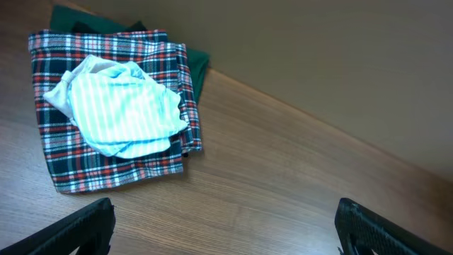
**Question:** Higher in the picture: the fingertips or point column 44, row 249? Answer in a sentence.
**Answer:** The fingertips are higher in the picture.

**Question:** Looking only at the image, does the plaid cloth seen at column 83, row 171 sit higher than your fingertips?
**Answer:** Yes.

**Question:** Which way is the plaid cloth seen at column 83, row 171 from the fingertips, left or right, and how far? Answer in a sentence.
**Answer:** Relative to the jaws, the side-to-side position of the plaid cloth seen at column 83, row 171 is 21 centimetres to the left.

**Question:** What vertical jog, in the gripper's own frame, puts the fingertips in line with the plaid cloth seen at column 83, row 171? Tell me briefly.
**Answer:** Shift 13 centimetres down.

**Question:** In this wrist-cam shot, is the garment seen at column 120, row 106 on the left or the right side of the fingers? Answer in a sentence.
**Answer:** In the photo, the garment seen at column 120, row 106 is found to the left of the gripper.

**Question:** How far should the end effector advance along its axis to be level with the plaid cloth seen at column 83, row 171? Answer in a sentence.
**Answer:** Along the tool axis, the plaid cloth seen at column 83, row 171 sits beyond the tool tip by 20 centimetres.

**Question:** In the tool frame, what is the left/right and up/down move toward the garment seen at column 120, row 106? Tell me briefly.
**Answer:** Shift 15 centimetres to the left and 4 centimetres down.

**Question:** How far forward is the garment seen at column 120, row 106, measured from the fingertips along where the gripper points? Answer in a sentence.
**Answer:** Ignoring sideways offset, the garment seen at column 120, row 106 is ahead of the fingertips along the gripper's axis by 22 centimetres.

